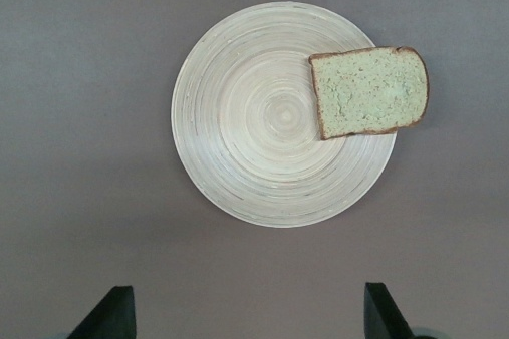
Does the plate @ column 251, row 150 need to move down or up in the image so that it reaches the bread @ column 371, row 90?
up
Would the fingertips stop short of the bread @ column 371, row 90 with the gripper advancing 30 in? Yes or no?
No
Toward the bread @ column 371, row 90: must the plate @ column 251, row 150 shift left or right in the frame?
right
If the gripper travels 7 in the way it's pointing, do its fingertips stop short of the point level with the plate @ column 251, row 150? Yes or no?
Yes
